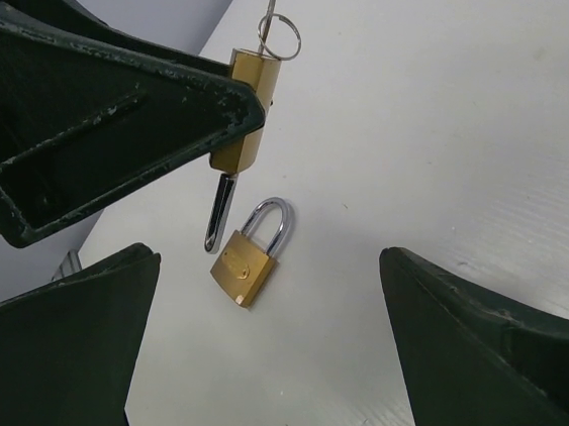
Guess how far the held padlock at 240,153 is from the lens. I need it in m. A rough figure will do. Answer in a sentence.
The z-distance from the camera to the held padlock at 240,153 is 0.13 m.
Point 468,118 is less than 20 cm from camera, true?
No.
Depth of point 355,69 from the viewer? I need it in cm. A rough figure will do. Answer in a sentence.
The distance between the lens and point 355,69 is 39 cm.
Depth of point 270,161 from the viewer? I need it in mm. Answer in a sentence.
Along the camera's viewing axis, point 270,161 is 425 mm out.
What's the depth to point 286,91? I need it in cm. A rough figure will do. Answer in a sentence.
The range from the camera to point 286,91 is 46 cm.
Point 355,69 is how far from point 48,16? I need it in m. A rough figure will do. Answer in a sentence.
The 3D distance between point 48,16 and point 355,69 comes to 0.30 m.
